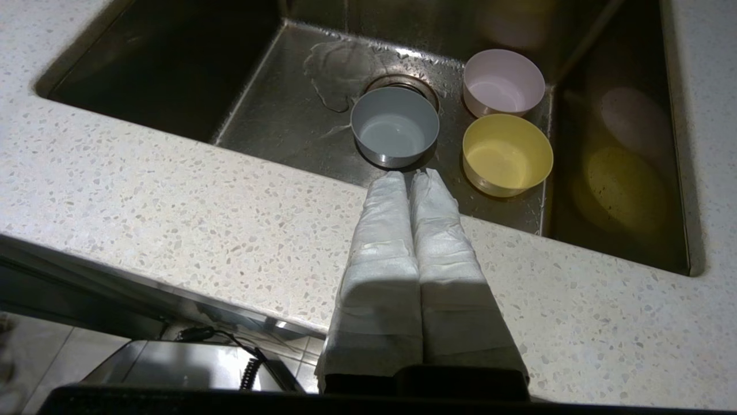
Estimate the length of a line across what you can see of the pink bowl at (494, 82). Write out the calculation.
Real size ≈ 9.9 cm
Opposite edges: (463, 83), (544, 82)
Size in pixels = √((544 − 463)² + (83 − 82)²) = 81 px
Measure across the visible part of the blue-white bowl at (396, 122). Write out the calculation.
Real size ≈ 10.6 cm
Opposite edges: (360, 151), (426, 99)
Size in pixels = √((426 − 360)² + (151 − 99)²) = 84 px
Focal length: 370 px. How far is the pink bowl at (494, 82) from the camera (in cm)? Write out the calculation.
Depth = focal length × real size ÷ size in pixels = 370 × 9.9 ÷ 81 = 45.2 cm
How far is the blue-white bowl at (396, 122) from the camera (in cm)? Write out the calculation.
Depth = focal length × real size ÷ size in pixels = 370 × 10.6 ÷ 84 = 46.7 cm
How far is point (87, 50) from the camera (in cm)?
29.5
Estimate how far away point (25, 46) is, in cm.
27.5
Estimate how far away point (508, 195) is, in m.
0.426
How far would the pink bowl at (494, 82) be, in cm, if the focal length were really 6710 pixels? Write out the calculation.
Depth = focal length × real size ÷ size in pixels = 6710 × 9.9 ÷ 81 = 820.1 cm
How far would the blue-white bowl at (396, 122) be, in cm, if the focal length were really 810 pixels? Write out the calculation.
Depth = focal length × real size ÷ size in pixels = 810 × 10.6 ÷ 84 = 102.2 cm
